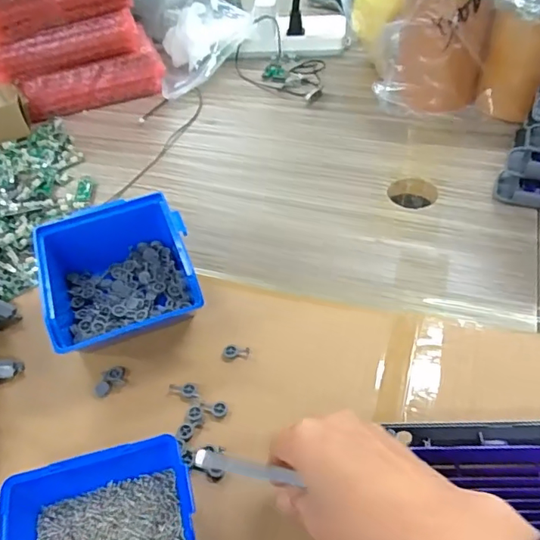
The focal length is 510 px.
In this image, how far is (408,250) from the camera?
49.0cm

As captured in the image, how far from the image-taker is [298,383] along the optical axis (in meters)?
0.388

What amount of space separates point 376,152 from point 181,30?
38.5 cm

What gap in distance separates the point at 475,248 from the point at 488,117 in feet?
0.750

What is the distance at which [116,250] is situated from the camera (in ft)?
1.575

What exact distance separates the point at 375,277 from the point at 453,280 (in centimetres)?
6.8

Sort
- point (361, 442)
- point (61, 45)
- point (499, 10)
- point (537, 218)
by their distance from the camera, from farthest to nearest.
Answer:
point (61, 45) → point (499, 10) → point (537, 218) → point (361, 442)

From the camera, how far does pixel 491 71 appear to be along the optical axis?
2.057 ft

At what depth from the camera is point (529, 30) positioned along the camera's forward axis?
0.564 meters

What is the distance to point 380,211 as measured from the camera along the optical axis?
0.538 metres

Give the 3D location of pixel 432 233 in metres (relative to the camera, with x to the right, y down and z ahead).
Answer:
(0.158, -0.035, 0.503)

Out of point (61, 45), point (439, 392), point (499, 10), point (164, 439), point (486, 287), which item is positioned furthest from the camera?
point (61, 45)

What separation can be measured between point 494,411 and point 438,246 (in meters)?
0.180

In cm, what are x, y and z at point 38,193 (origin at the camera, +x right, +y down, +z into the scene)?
(-26.8, -8.7, 58.7)

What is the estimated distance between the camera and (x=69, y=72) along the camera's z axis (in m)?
0.706

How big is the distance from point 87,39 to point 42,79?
0.268 feet

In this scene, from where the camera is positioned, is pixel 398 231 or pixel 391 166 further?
pixel 391 166

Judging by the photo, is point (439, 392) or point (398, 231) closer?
point (439, 392)

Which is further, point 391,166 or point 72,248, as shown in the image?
point 391,166

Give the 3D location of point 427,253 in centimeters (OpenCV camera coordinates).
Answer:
(14.9, -1.4, 48.4)

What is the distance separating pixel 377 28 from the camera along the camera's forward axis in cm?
68.4

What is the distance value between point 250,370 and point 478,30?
490 millimetres

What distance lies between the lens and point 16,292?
480 millimetres
